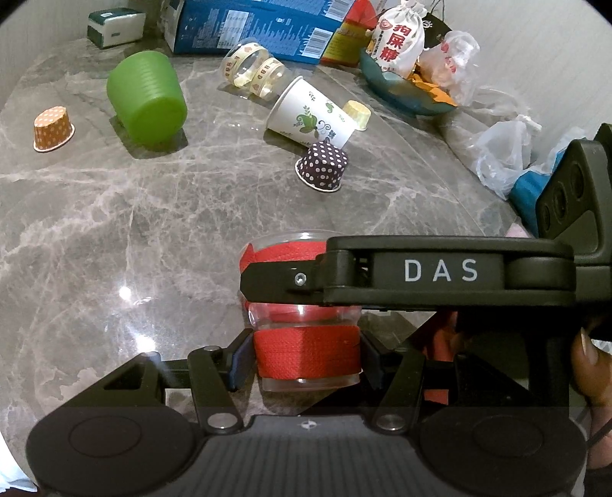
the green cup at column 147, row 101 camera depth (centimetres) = 17.5
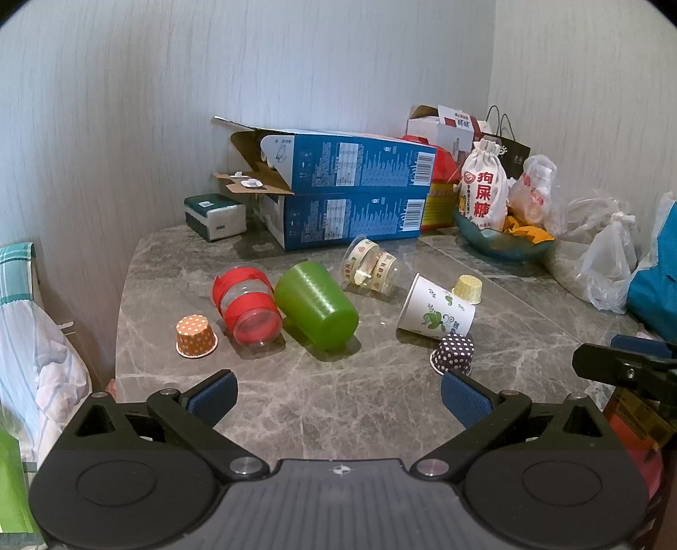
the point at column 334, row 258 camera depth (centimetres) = 54.7
